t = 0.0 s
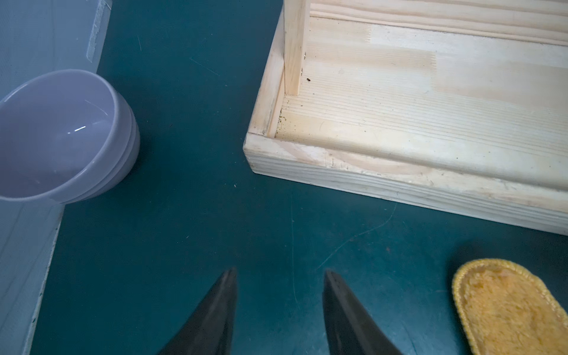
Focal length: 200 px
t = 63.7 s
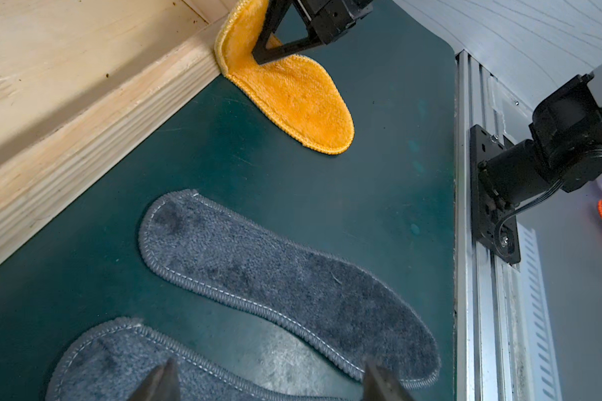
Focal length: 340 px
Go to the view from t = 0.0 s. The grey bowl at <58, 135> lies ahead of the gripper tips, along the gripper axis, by fourteen centimetres.
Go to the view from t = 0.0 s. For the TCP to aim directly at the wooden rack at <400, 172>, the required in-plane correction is nine centimetres right and two centimetres up.
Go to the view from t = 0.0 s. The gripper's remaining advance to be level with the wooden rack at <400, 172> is seven centimetres.
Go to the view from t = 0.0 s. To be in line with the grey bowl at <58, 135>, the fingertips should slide twenty-three centimetres left.
